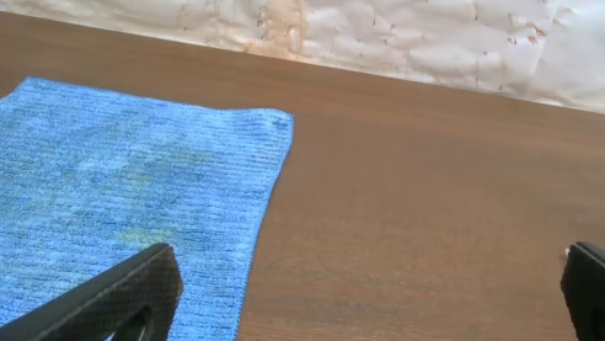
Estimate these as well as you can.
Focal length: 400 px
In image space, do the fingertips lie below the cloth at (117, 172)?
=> yes
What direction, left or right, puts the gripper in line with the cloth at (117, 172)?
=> left
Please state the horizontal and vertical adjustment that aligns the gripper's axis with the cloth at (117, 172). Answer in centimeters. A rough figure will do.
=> left by 22 and down by 12
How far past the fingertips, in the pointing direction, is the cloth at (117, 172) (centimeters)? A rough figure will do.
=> 20
